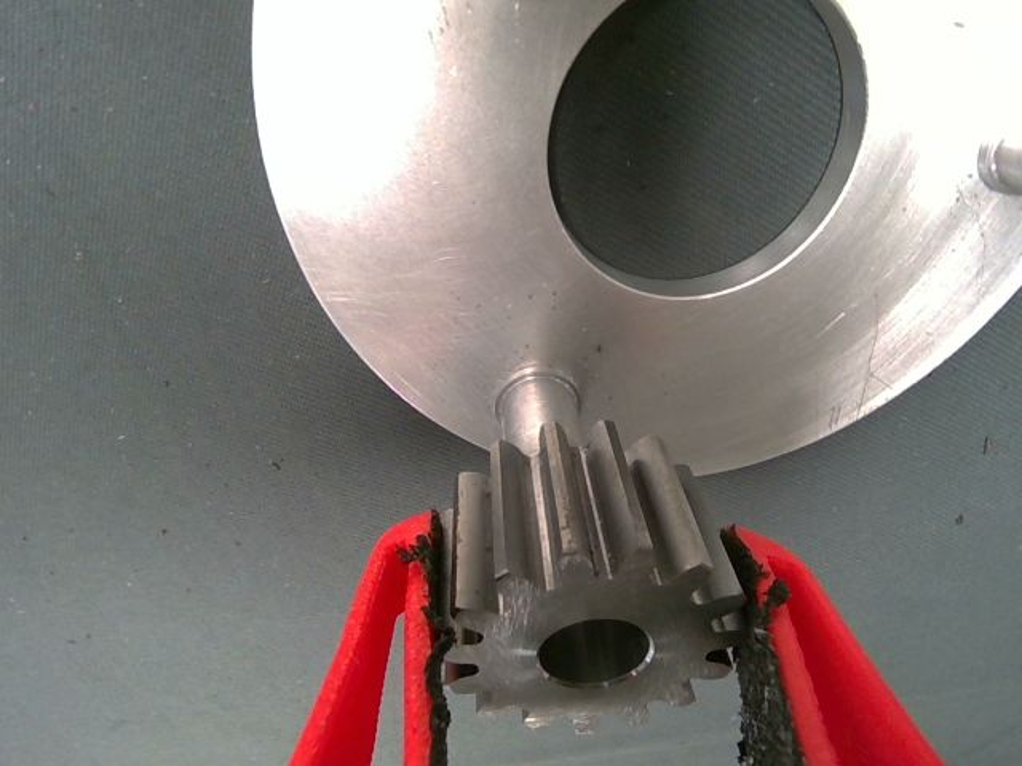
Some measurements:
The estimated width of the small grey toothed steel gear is 36 millimetres.
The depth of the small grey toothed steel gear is 75 millimetres.
